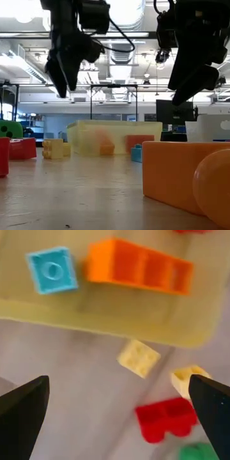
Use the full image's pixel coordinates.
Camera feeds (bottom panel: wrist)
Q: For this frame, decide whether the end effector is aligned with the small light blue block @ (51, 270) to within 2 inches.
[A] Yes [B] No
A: [B]
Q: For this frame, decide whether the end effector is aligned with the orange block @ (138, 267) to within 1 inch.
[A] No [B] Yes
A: [A]
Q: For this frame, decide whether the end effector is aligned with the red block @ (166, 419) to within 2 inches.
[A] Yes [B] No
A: [B]
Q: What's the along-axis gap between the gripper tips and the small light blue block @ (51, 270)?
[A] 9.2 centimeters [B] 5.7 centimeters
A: [A]
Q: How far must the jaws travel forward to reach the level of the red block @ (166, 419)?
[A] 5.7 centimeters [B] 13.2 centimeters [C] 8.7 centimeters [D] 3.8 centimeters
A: [C]
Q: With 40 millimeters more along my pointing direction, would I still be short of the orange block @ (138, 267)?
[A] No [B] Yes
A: [B]
